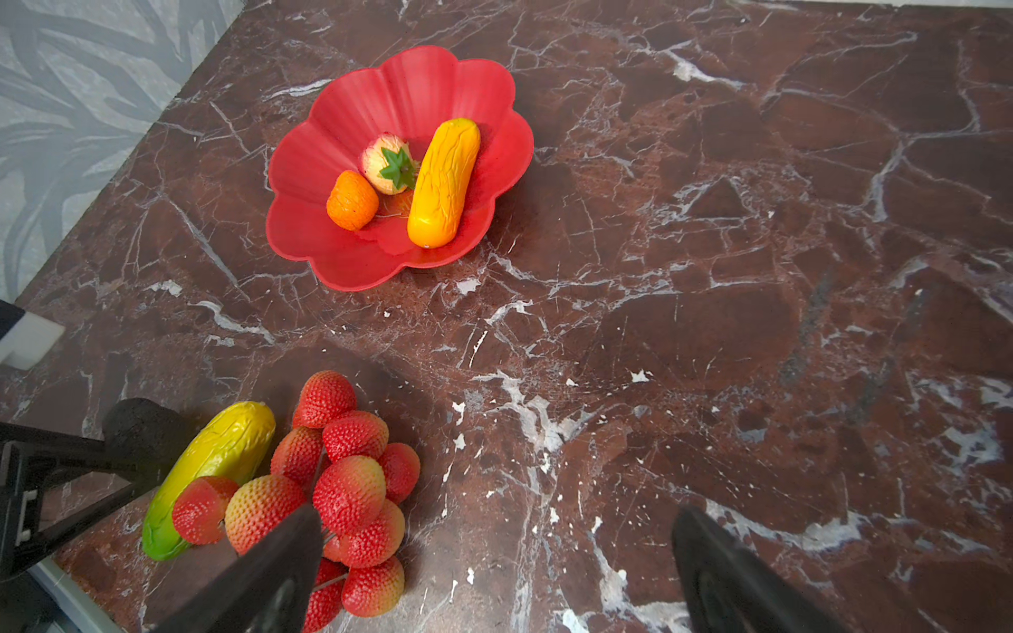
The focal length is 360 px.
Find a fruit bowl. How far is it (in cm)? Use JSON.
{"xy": [423, 88], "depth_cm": 37.7}
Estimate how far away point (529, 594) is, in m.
0.23
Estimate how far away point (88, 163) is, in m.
0.52
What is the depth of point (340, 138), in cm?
38.0
